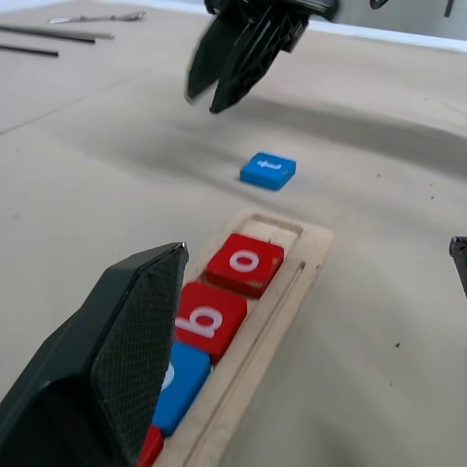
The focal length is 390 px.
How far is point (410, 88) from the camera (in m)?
0.45
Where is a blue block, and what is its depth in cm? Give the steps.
Location: (187, 372)
Endpoints: (170, 435), (194, 348)
Apparent size = √((194 − 170)² + (435 − 348)²) = 90 px
Real size ≈ 3.1 cm
Distance from the camera = focal length × real size ÷ apparent size = 390 × 3.1 ÷ 90 = 13.4 cm
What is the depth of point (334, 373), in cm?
16.0
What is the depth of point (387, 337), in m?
0.17
